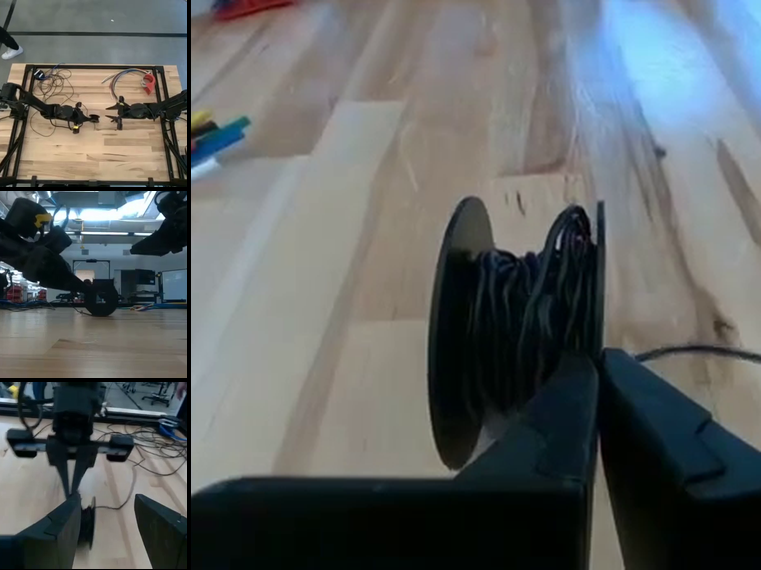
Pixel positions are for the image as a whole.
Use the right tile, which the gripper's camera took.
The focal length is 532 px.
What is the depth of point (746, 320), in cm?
17.8
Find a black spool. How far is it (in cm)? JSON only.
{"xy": [457, 335], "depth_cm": 12.4}
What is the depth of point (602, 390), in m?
0.087
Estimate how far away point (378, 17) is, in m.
0.389
